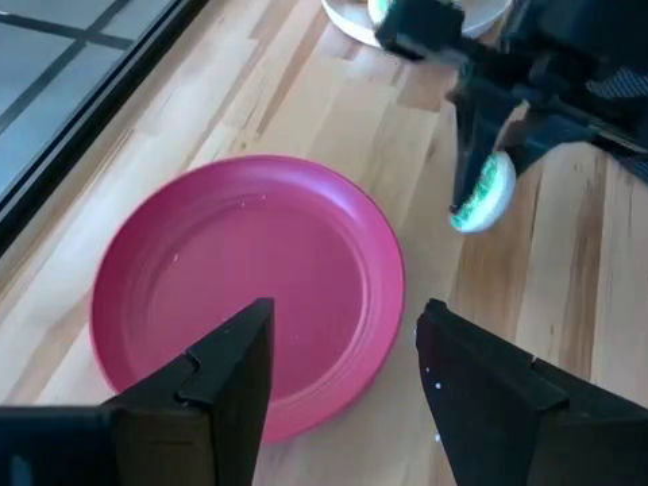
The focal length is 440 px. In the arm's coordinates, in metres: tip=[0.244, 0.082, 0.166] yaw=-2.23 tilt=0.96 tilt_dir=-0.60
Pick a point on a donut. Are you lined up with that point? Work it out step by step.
Donut: pixel (482, 192)
Where the gripper would land if lowered straight down: (356, 450)
Gap right in the picture ≈ 0.078 m
Gap up in the picture ≈ 0.120 m
Picture right, in the arm's axes = (cos(yaw), sin(yaw)) = (cos(-2.23), sin(-2.23)) = (-0.612, -0.790)
Picture up, in the arm's axes = (-sin(yaw), cos(yaw)) = (0.790, -0.612)
Move = gap right * picture right + gap up * picture up = 0.078 * (-0.612, -0.790) + 0.120 * (0.790, -0.612) = (0.047, -0.135) m
New position = tip + move = (0.244, 0.082) + (0.047, -0.135) = (0.291, -0.053) m
Length of the move = sqrt(0.047^2 + (-0.135)^2) = 0.143 m
Lined up (within 0.02 m)? 0.143 >= 0.02, so no
